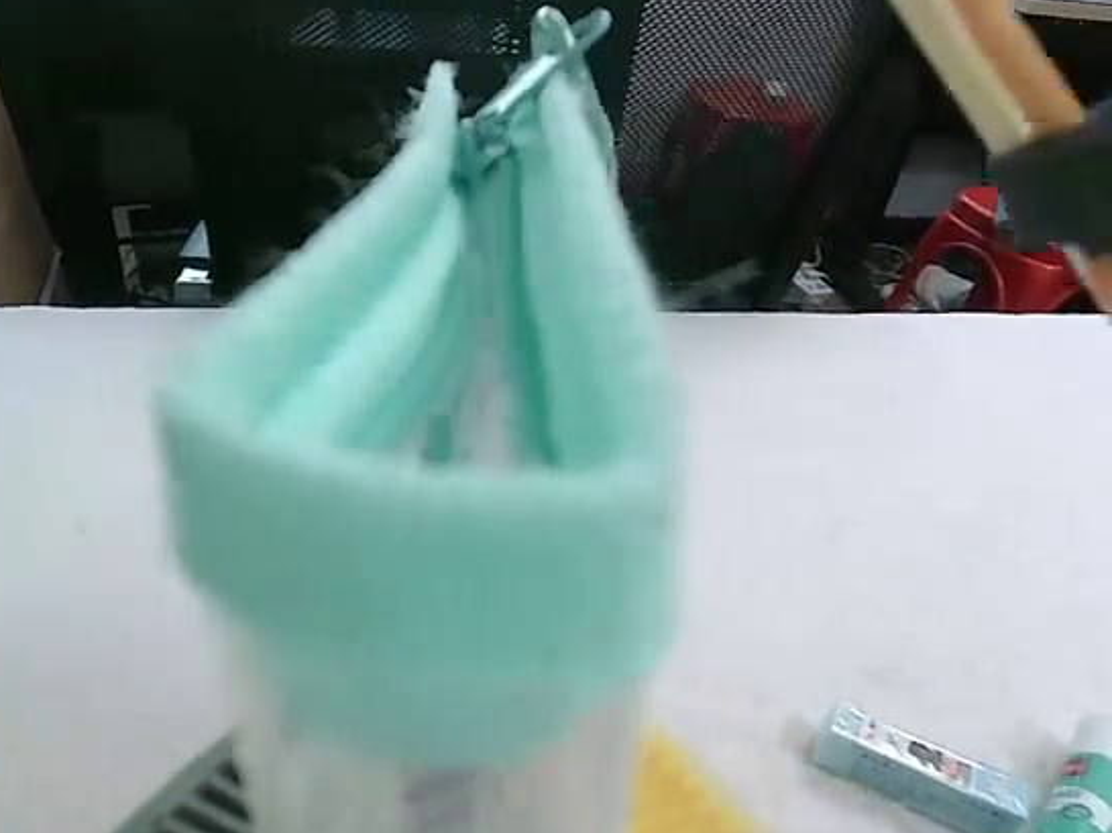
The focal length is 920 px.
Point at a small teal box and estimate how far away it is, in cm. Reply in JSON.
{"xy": [919, 766], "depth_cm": 26.9}
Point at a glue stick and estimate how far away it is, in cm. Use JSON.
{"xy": [1062, 831], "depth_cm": 25.5}
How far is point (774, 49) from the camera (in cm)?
54.8
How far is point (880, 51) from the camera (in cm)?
54.8
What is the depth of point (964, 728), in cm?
30.0
